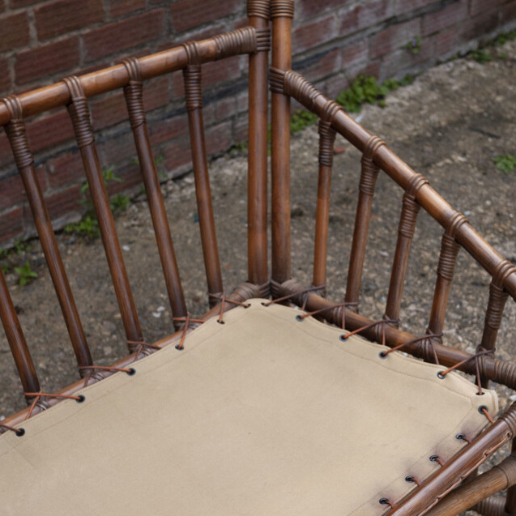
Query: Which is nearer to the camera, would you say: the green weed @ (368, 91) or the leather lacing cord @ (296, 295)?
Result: leather lacing cord
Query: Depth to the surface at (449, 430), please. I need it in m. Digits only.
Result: 1.62
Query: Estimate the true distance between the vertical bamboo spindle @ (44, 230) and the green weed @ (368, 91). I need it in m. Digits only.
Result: 1.45
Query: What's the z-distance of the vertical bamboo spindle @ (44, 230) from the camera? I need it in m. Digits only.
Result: 1.68
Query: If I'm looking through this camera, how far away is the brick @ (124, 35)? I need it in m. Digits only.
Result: 2.31
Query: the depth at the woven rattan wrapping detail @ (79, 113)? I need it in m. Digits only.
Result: 1.68
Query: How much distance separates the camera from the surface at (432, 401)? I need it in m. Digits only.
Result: 1.66
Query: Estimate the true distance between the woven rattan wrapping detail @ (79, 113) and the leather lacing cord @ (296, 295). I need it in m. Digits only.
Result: 0.43
